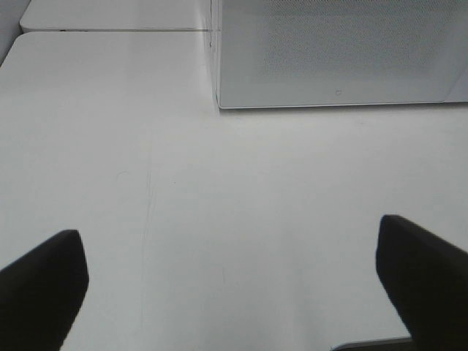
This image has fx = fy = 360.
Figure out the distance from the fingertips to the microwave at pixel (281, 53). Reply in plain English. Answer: Approximately 38.2 cm.
